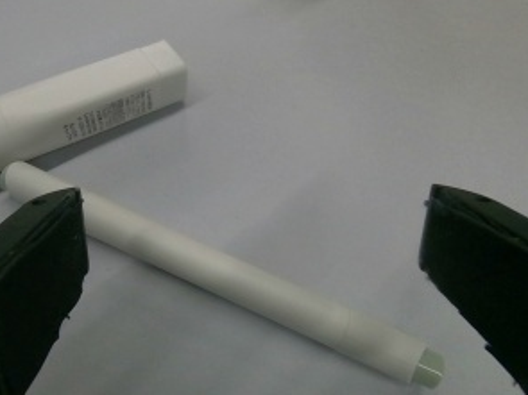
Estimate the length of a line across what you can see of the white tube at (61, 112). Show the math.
Actual size: about 2.3 cm
Endpoints: (50, 79), (71, 142)
Size in pixels = sqrt((71 - 50)^2 + (142 - 79)^2) = 66 px
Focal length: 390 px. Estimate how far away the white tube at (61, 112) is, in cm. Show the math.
Depth = focal length * actual size / size in pixels = 390 * 2.3 / 66 = 13.6 cm
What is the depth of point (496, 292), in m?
0.07
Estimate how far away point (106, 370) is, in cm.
11.0
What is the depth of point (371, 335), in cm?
11.0
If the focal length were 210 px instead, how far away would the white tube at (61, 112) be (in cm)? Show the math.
Depth = focal length * actual size / size in pixels = 210 * 2.3 / 66 = 7.3 cm
